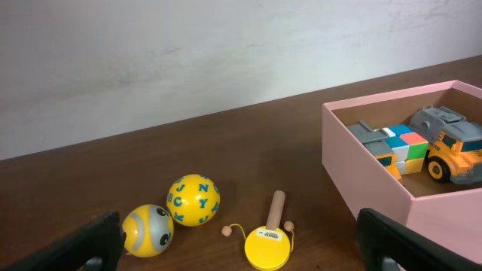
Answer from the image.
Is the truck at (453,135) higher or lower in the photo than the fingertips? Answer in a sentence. The truck at (453,135) is higher in the photo.
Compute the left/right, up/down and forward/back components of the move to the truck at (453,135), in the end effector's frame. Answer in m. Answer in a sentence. The hand-frame displacement from the fingertips to the truck at (453,135) is 0.252 m right, 0.054 m down and 0.190 m forward.
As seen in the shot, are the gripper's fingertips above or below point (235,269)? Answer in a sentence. The gripper's fingertips appear above point (235,269) in the shot.
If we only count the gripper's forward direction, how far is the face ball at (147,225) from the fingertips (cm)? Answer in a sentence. Projected onto the approach axis, the distance from the fingertips to the face ball at (147,225) comes to 12.1 cm.
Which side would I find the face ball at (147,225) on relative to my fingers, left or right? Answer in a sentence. Compared with the jaws, the face ball at (147,225) is off to the left.
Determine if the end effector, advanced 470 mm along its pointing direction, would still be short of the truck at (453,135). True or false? false
